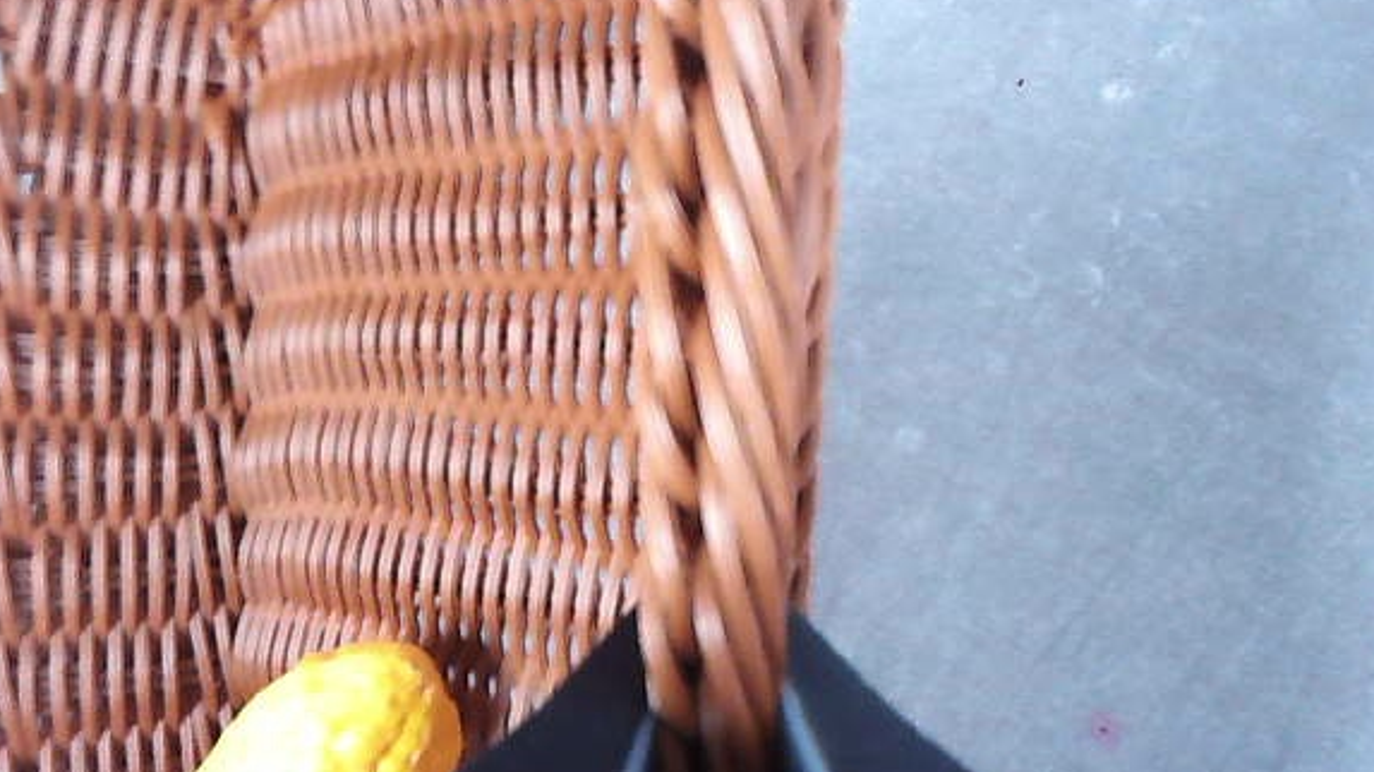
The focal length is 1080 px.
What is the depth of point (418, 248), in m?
0.202
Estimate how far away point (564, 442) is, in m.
0.180
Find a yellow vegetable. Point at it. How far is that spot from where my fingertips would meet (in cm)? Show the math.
Where the fingertips would meet: pixel (735, 661), depth ≈ 12.3 cm
Yellow vegetable: pixel (329, 732), depth ≈ 16.7 cm
Forward = object depth - fingertip depth = 16.7 - 12.3 = 4.4 cm
Right of the fingertips ≈ -6.2 cm
Down from the fingertips ≈ 2.1 cm
Total distance = √(forward² + right² + down²) = √(4.4² + (-6.2)² + 2.1²) = 7.9 cm
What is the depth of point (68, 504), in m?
0.213
